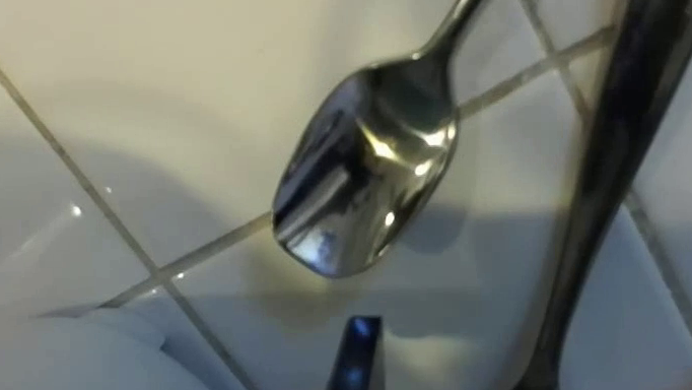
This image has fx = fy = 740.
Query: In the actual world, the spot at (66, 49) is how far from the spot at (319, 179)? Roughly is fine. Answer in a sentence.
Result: The 3D distance between the spot at (66, 49) and the spot at (319, 179) comes to 3 in.
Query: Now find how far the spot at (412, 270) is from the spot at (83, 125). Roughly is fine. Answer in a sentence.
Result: The segment joining the spot at (83, 125) and the spot at (412, 270) has a length of 3 in.
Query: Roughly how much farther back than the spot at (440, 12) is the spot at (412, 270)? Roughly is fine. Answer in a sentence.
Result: The camera's distance to the spot at (412, 270) is greater than its distance to the spot at (440, 12) by 1 in.
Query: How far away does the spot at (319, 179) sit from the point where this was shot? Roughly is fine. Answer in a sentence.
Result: The distance between the lens and the spot at (319, 179) is 6 in.
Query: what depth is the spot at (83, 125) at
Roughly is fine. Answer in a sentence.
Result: In this image, the depth of the spot at (83, 125) is roughly 7 in.
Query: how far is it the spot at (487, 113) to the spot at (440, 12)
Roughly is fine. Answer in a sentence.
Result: The distance separating the spot at (487, 113) and the spot at (440, 12) is roughly 1 in.
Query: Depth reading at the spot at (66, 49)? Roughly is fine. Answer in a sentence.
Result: The camera sees the spot at (66, 49) at a depth of 7 in.
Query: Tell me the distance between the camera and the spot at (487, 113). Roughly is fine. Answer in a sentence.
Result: Seen from the camera, the spot at (487, 113) lies at a depth of 6 in.
